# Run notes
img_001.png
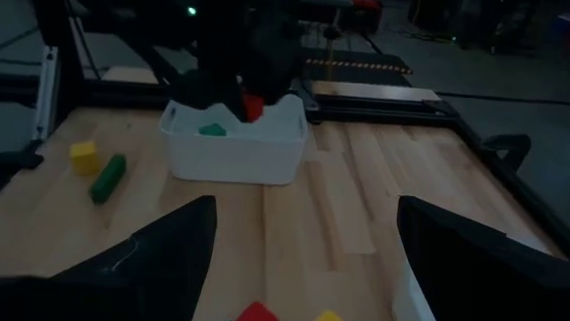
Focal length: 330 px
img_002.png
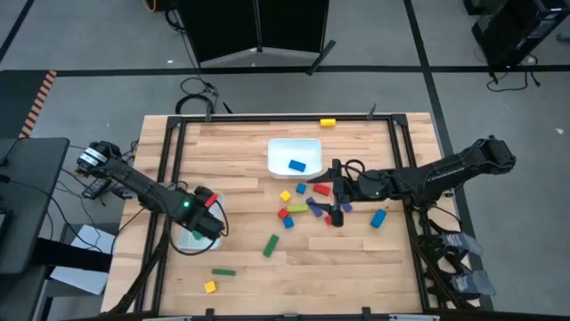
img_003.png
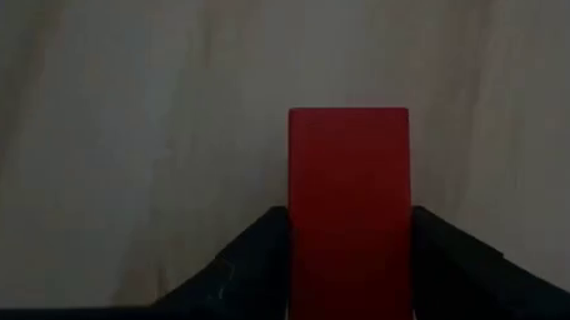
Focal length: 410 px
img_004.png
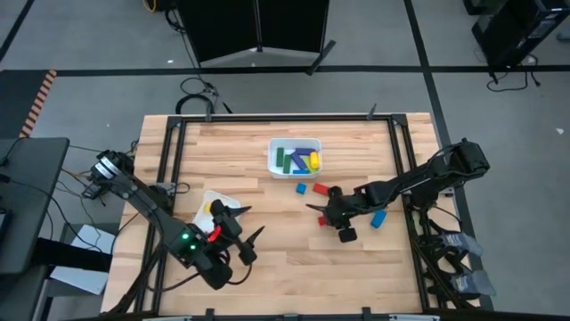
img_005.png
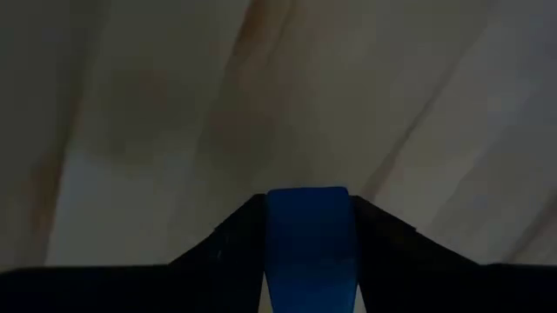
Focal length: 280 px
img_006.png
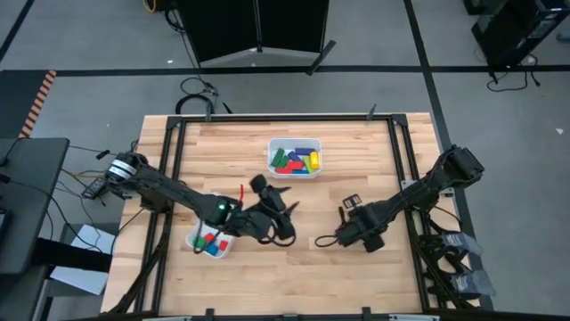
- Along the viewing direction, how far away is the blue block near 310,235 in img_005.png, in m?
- 0.084 m
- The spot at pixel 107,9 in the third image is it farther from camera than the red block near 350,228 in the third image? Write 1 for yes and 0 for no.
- 1
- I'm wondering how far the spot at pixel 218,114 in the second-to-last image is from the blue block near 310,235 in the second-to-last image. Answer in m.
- 0.060 m
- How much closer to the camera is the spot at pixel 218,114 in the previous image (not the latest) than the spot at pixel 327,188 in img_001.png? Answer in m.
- 0.370 m
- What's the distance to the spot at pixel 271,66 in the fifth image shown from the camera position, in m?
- 0.109 m
